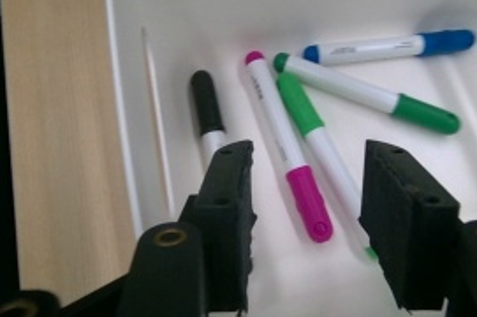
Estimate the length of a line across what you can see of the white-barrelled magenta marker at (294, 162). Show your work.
Physical size: about 13.6 cm
Edges: (253, 51), (323, 239)
Size in the image = sqrt((323 - 253)^2 + (239 - 51)^2) = 201 px
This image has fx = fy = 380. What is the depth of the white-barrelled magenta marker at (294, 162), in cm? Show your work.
Depth = focal length * physical size / size in the image = 380 * 13.6 / 201 = 25.7 cm
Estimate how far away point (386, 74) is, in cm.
28.5
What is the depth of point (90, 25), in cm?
27.8
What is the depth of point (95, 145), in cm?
25.0
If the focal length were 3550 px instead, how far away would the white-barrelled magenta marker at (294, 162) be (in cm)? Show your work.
Depth = focal length * physical size / size in the image = 3550 * 13.6 / 201 = 240.2 cm
